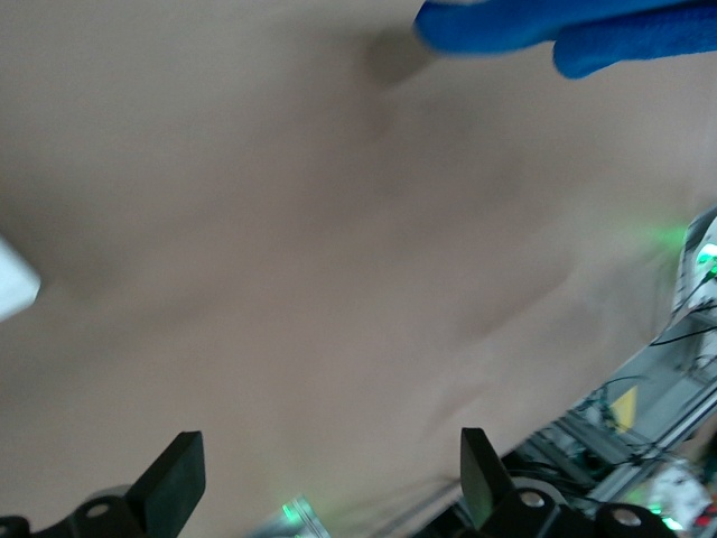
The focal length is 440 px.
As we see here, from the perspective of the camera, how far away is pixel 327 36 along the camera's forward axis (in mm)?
376

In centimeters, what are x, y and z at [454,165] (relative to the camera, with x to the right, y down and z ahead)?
(10.6, -12.4, 49.7)

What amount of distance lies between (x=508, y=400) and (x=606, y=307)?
0.26 m

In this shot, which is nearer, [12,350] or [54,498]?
[12,350]

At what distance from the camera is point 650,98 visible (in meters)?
0.62

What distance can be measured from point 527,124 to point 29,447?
61.9cm

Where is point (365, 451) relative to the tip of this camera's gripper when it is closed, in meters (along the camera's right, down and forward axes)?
(0.016, 0.190, 0.453)

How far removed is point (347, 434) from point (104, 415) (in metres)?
0.30

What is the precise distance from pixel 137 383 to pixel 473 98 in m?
0.45

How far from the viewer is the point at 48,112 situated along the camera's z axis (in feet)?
1.00

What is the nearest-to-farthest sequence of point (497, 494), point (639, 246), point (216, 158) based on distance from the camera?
point (497, 494) < point (216, 158) < point (639, 246)

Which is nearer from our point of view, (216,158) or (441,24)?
(441,24)

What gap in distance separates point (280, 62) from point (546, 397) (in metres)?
0.74

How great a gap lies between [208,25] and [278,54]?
0.188ft

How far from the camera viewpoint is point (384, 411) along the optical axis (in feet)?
1.99

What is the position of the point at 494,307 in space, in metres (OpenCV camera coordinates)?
(0.194, 0.049, 0.634)

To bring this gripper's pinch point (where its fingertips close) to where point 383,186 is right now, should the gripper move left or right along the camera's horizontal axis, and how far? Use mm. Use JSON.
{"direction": "right", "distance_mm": 33}

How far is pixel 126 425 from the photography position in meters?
0.42

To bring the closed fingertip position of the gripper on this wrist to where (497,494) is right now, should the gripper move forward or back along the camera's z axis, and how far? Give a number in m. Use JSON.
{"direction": "back", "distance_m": 0.051}

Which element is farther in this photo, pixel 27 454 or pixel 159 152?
pixel 27 454

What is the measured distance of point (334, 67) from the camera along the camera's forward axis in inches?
15.32

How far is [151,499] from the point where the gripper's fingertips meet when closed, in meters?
0.07

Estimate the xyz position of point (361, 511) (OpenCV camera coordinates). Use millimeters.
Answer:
(-1, 369, 669)

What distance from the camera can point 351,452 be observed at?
1.979 feet

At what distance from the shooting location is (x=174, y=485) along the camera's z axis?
4.97 inches

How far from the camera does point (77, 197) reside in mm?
331

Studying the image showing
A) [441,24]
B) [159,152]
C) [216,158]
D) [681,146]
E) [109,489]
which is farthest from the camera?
[681,146]
